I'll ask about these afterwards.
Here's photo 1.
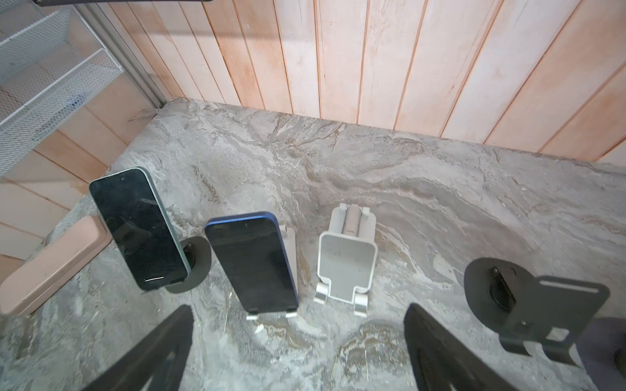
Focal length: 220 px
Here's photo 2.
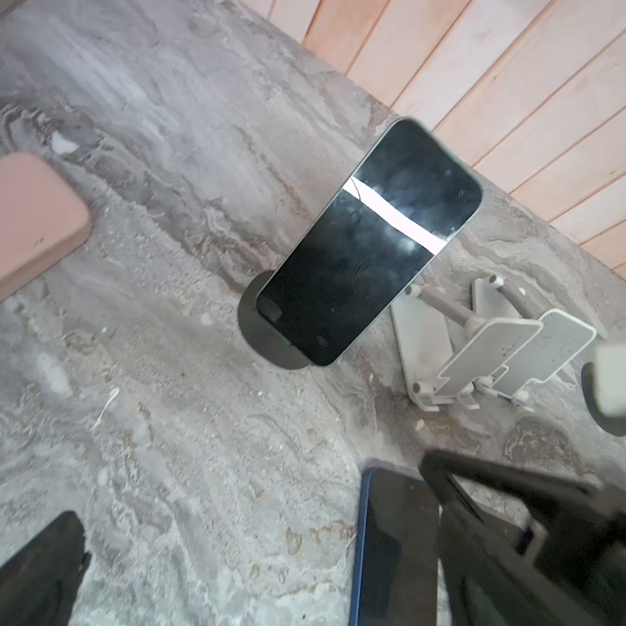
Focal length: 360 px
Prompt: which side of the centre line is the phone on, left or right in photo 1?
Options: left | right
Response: left

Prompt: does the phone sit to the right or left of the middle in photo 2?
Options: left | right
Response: right

